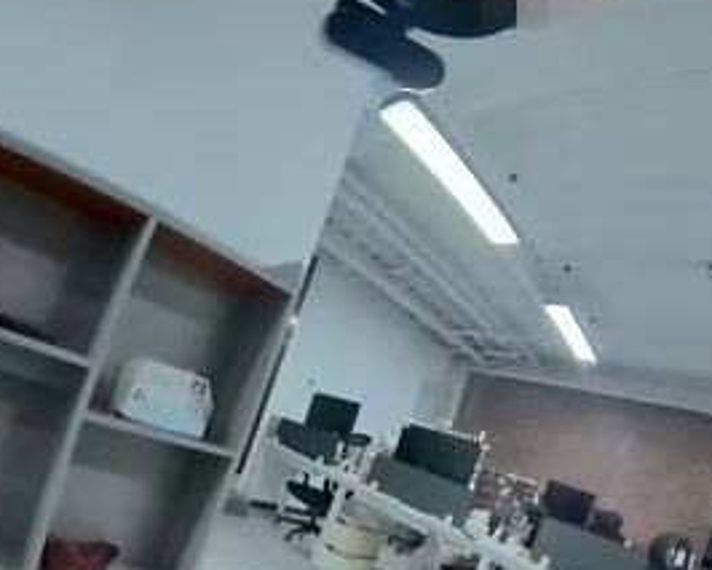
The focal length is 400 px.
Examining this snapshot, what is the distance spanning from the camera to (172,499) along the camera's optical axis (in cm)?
57.7

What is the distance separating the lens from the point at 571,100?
2.034 metres

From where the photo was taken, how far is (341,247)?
4026mm

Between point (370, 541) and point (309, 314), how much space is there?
2213 millimetres

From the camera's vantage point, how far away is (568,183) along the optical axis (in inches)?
102.61

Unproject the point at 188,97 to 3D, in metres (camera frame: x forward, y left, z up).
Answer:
(0.641, 0.261, 0.329)

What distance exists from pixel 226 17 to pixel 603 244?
3112mm

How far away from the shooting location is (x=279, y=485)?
3803mm

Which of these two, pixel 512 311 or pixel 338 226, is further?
pixel 512 311

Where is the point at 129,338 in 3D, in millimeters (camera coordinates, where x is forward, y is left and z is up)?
(556, 347, -72)

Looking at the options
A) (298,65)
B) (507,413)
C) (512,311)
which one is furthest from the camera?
(507,413)

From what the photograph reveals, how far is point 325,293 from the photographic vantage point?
165.13 inches

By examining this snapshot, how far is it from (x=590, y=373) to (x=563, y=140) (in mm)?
3697

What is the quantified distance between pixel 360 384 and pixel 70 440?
417.1 cm

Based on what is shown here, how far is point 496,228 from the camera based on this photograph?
2.596 meters

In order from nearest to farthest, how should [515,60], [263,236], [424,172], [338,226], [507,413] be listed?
1. [263,236]
2. [515,60]
3. [424,172]
4. [338,226]
5. [507,413]

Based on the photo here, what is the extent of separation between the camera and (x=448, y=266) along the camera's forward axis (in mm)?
3964

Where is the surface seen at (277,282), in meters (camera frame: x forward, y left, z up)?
(0.627, 0.121, 0.006)

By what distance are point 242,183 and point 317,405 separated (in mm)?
3344

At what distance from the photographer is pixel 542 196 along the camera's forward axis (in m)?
2.824

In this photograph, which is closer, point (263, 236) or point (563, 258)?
point (263, 236)

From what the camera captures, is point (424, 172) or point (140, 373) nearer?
point (140, 373)

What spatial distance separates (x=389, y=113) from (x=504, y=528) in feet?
7.967
